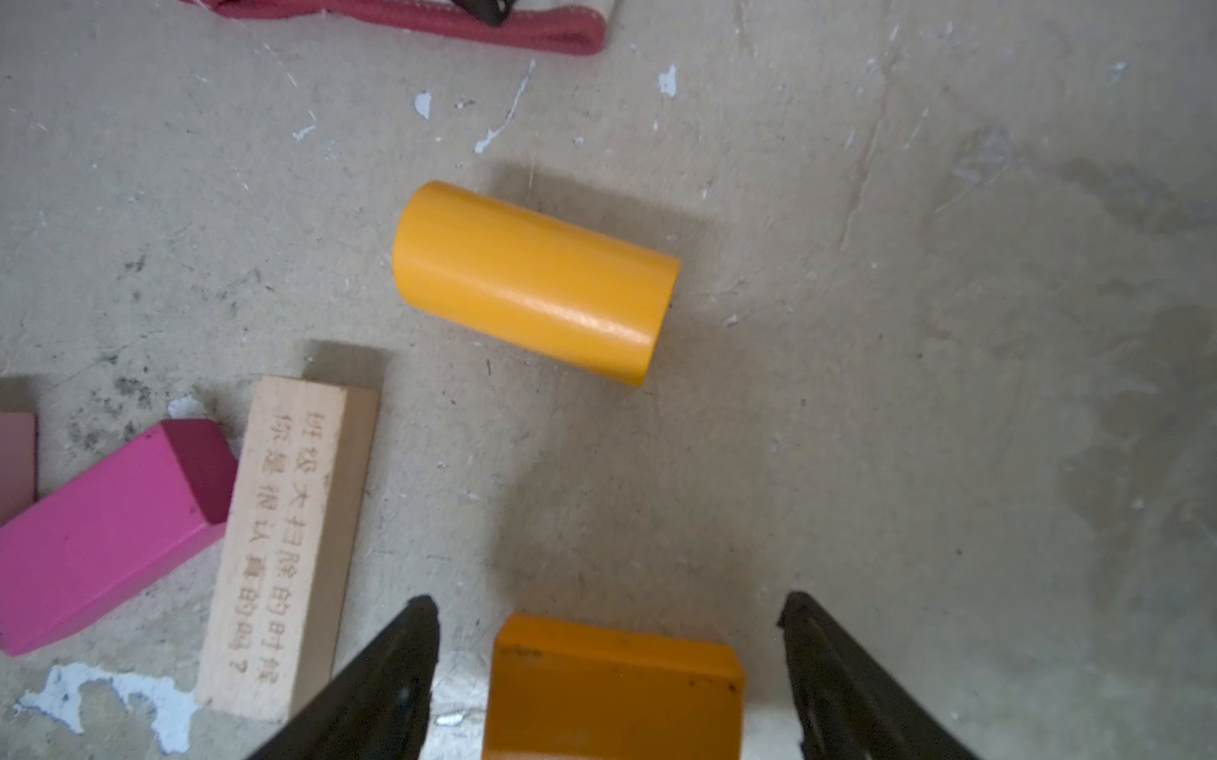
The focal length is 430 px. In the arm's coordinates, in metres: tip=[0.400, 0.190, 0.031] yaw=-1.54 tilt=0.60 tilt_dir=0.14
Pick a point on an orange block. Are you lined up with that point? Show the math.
Orange block: at (612, 691)
Spot straight below the gripper: (608, 593)
Offset right in the picture ≈ 0.002 m
Offset up in the picture ≈ -0.016 m
Picture right, in the arm's axes = (cos(yaw), sin(yaw)) = (cos(-1.54), sin(-1.54)) = (0.031, -1.000)
Picture up, in the arm's axes = (-sin(yaw), cos(yaw)) = (1.000, 0.031)
Move = offset right × picture right + offset up × picture up = 0.002 × (0.031, -1.000) + (-0.016) × (1.000, 0.031) = (-0.016, -0.002) m
Target = tip + move = (0.400, 0.190) + (-0.016, -0.002) = (0.384, 0.188) m
Length of the move = √((-0.016)² + (-0.002)²) = 0.016 m
Lined up (within 0.02 m)? 0.016 < 0.02, so yes
